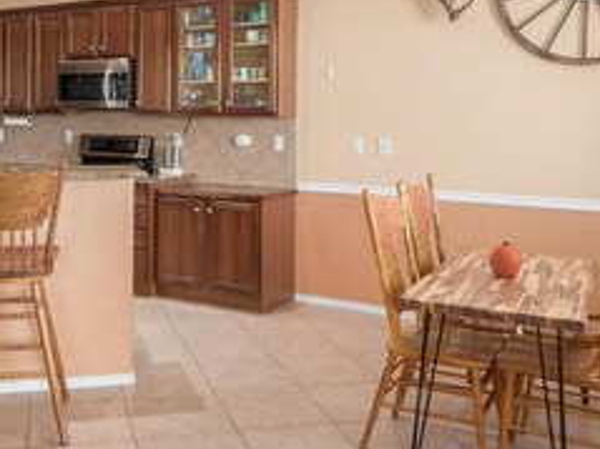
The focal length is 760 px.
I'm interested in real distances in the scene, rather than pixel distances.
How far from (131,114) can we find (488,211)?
287cm

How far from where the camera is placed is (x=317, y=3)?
535cm

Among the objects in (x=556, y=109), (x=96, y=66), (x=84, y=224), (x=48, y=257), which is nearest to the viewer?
(x=48, y=257)

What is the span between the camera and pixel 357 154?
5.36 meters

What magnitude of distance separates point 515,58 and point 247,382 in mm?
2555

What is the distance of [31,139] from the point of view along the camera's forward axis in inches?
261

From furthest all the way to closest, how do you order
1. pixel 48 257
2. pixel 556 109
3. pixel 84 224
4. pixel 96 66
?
pixel 96 66 → pixel 556 109 → pixel 84 224 → pixel 48 257

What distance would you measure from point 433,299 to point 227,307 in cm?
279

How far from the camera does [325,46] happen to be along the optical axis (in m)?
5.36

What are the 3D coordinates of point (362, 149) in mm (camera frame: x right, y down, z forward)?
(414, -537, 5340)

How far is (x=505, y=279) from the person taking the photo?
3211 mm

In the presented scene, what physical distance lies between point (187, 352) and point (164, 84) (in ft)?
7.18

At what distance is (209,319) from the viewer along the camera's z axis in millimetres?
5129

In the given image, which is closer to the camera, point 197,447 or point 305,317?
point 197,447

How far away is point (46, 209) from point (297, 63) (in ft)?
9.49

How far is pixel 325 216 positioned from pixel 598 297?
1.81 meters

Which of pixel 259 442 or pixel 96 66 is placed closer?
pixel 259 442

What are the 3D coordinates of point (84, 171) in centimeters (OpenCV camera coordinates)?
(-104, -25, 356)

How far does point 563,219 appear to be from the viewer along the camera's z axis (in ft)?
15.9

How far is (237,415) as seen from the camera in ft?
11.7

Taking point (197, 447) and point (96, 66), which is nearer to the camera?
point (197, 447)

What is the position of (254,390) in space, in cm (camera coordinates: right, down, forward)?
(-24, 79, 391)

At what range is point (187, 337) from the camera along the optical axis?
4.72m
